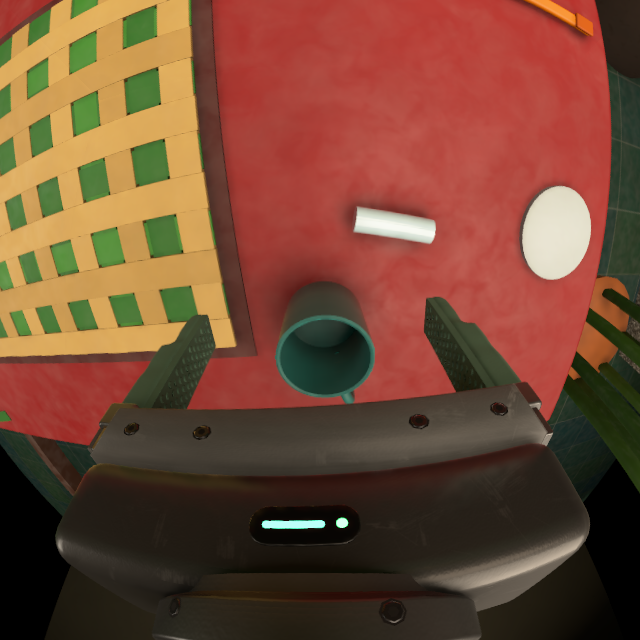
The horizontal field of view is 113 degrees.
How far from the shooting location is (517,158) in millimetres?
282

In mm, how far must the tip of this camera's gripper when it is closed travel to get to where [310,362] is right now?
192

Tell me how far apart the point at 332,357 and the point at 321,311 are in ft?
0.327

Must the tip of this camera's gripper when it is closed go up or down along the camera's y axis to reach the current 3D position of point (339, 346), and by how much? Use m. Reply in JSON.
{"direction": "down", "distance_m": 0.029}

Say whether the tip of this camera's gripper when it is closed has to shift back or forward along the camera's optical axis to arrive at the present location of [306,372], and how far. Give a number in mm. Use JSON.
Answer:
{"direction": "forward", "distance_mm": 168}

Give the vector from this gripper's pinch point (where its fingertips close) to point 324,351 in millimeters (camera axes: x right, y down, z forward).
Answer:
(7, 35, 210)

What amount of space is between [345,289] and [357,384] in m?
0.101

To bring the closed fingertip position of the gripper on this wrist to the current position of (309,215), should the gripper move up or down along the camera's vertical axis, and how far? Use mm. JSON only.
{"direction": "up", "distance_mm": 107}

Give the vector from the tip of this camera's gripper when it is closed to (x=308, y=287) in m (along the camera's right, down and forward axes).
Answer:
(-0.010, -0.035, 0.173)

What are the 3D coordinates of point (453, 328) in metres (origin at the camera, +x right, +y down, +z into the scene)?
(0.056, 0.004, 0.128)

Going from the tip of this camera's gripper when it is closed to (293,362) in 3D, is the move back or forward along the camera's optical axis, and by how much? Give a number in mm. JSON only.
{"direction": "forward", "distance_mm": 165}

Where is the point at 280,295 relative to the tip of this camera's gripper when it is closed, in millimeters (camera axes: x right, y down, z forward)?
(-42, -29, 194)

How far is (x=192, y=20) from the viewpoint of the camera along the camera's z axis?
0.690 feet

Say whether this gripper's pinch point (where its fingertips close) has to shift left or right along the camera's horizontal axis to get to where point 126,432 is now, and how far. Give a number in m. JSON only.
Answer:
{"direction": "left", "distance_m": 0.048}

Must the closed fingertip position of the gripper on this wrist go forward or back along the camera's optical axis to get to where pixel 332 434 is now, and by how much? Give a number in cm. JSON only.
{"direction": "back", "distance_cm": 9.6}

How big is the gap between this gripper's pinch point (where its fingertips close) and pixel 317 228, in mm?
186

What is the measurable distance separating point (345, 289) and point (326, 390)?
107 mm

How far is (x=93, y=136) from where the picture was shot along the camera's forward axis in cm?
25.2

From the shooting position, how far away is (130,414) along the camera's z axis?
2.99 inches

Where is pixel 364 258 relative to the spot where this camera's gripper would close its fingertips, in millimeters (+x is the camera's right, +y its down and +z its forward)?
(49, -67, 175)
